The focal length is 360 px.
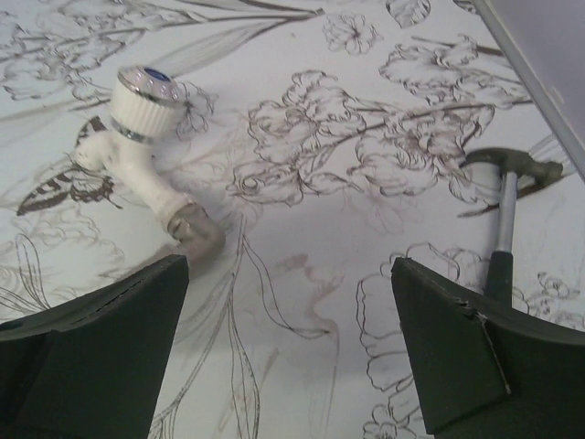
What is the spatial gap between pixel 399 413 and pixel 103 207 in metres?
0.219

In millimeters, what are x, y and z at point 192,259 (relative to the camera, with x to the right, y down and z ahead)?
(-56, 21, 197)

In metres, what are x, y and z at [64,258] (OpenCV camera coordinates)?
(-0.142, 0.023, 0.219)

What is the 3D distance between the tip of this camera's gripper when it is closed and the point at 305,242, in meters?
0.084

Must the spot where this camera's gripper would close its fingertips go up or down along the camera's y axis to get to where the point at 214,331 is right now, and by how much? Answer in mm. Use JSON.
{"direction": "down", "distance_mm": 44}

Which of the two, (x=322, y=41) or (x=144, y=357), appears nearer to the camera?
(x=144, y=357)

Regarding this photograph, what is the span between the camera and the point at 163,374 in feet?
0.403

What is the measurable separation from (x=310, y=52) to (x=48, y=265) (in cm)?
26.5

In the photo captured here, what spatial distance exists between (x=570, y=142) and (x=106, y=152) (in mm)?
348

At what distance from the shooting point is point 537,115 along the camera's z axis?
11.76 inches

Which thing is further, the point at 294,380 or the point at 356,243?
the point at 356,243

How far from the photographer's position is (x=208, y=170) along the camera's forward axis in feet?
0.837

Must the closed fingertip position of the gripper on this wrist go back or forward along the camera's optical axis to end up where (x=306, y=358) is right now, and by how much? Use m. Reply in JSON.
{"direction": "forward", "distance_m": 0.049}

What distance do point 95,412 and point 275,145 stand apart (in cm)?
21.4

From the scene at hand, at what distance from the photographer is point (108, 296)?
0.313 feet

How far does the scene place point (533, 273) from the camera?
23.0cm

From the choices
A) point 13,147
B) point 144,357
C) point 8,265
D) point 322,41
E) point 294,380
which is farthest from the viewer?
point 322,41

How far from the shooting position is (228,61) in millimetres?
311

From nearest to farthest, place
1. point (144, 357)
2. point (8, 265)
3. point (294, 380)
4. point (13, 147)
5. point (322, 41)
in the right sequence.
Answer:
point (144, 357) < point (294, 380) < point (8, 265) < point (13, 147) < point (322, 41)

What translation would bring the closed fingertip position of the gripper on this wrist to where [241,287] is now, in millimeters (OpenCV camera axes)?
(-26, 22, 66)

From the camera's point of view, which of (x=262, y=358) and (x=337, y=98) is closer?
(x=262, y=358)

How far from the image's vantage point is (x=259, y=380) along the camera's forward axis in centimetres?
19.1

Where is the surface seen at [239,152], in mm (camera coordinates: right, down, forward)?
(-41, -51, 264)

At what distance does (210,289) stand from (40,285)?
10.0 cm

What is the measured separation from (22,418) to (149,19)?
36.3 centimetres

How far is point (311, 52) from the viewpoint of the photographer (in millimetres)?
322

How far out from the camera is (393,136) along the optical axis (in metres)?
0.279
